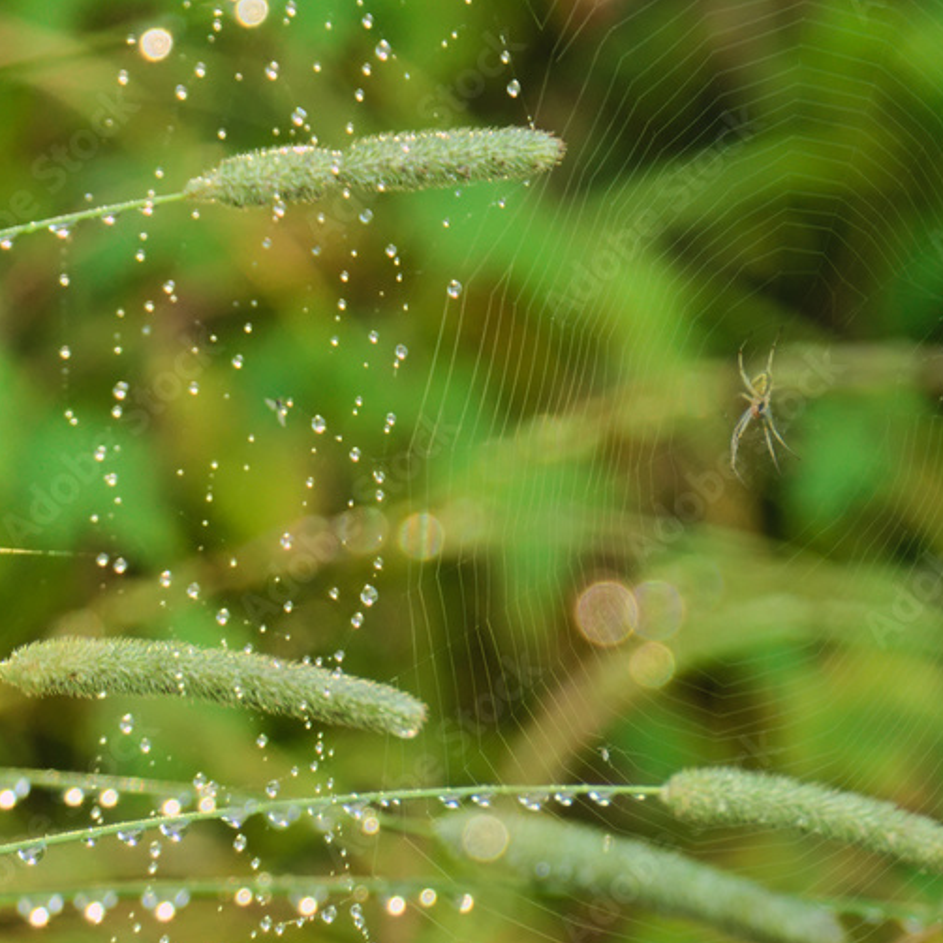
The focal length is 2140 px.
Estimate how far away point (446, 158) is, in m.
0.342
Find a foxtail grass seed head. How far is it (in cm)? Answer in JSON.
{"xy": [213, 680], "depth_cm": 32.3}
